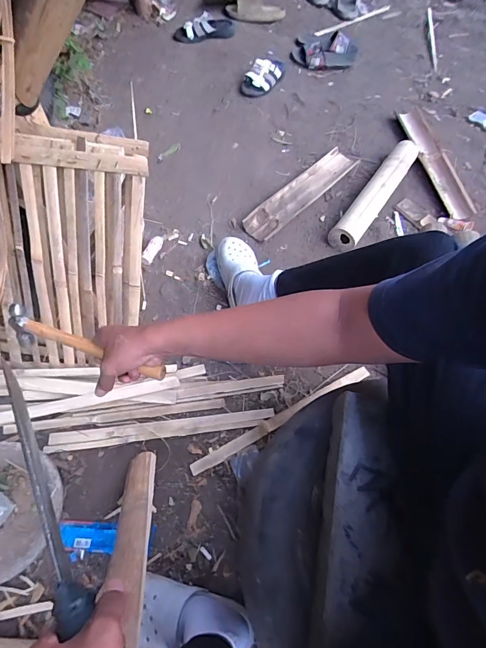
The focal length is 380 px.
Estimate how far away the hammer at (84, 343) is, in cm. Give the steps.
Edges: (8, 314), (162, 379)
Physical span parallel to the image plane ~ 24.6 cm
Apparent span = sqrt((162 - 8)**2 + (379 - 314)**2) = 167 px
Depth = focal length * physical span / apparent span = 380 * 24.6 / 167 = 56.0 cm
